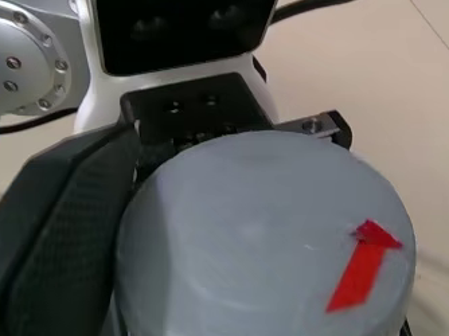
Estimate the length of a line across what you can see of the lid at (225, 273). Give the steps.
Real span ≈ 4.4 cm
Edge pixels: (116, 273), (414, 273)
Apparent span = 414 − 116 = 298 px
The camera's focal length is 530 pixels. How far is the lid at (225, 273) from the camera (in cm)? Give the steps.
Depth = focal length × real span / apparent span = 530 × 4.4 / 298 = 7.8 cm
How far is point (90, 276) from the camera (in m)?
0.07
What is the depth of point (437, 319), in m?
0.28
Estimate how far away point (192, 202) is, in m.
0.08
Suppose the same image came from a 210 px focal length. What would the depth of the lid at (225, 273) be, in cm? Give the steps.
Depth = focal length × real span / apparent span = 210 × 4.4 / 298 = 3.1 cm
